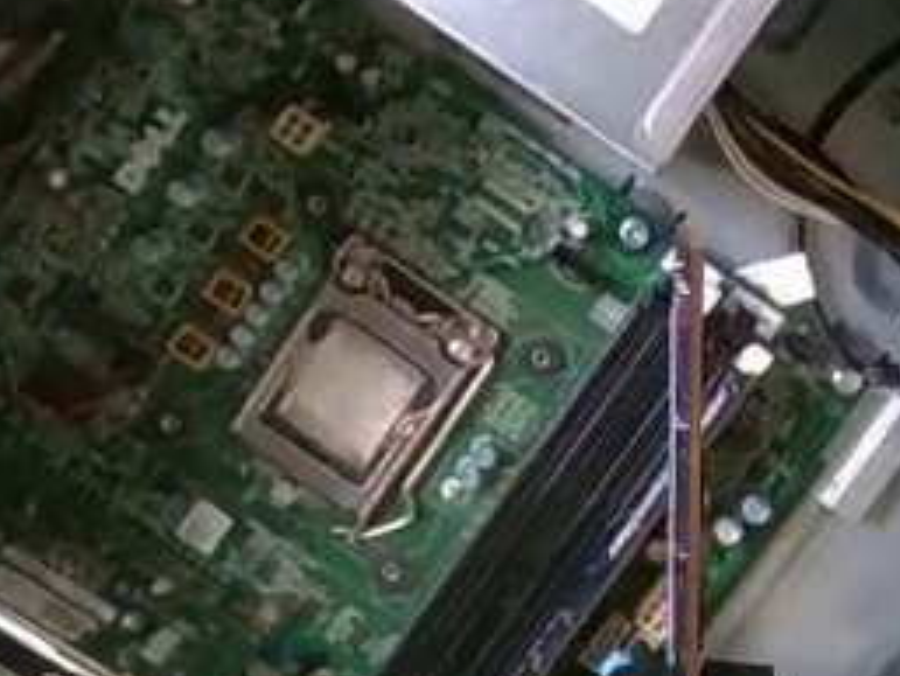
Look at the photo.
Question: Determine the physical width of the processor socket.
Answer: about 5.0 cm

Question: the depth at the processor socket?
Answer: about 38.2 cm

